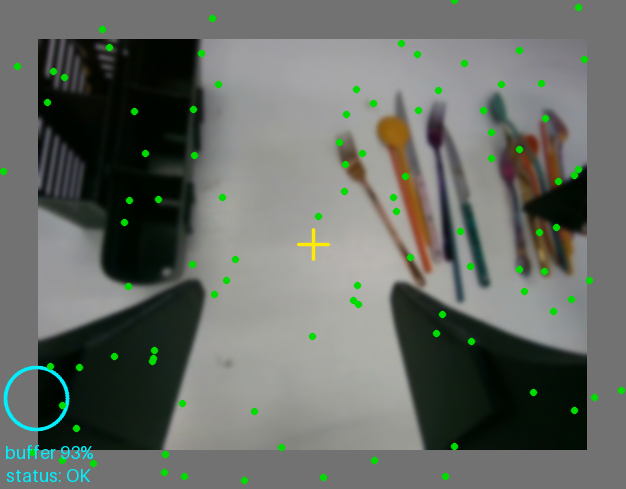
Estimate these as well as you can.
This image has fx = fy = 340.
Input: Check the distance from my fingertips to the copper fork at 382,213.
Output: About 28.6 cm.
